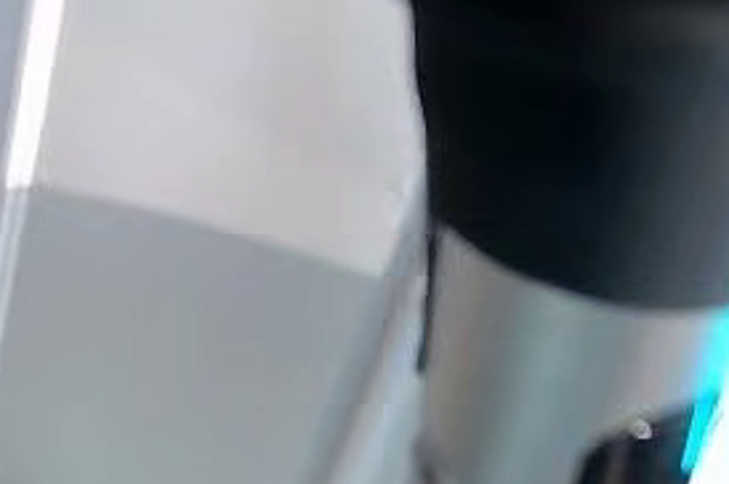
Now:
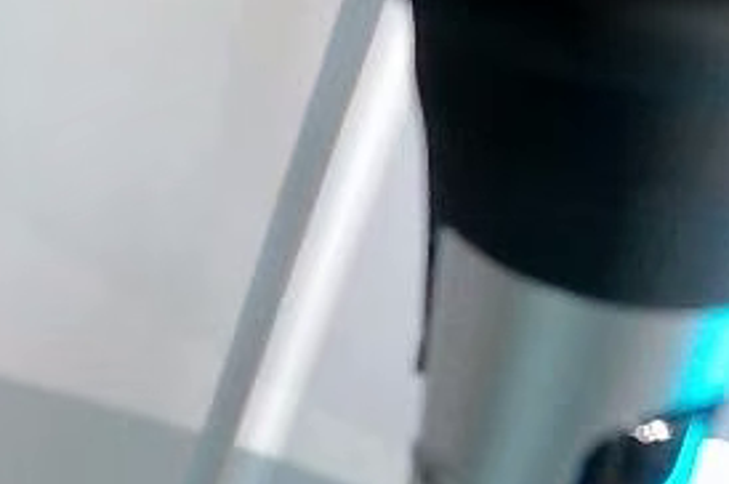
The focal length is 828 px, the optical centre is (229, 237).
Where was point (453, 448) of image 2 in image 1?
on the gripper
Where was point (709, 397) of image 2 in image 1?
on the gripper
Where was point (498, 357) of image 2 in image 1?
on the gripper
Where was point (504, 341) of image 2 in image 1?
on the gripper
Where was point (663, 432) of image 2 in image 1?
on the gripper
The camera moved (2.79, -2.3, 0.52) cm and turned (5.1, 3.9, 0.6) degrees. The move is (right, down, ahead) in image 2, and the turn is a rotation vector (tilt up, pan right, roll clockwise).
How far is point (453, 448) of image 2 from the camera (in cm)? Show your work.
Match in image 1: it moves with the camera, so can't triangulate
Depth by eye ≈ 8.2 cm
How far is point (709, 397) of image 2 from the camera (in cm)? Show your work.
Match in image 1: it moves with the camera, so can't triangulate
Depth by eye ≈ 7.1 cm
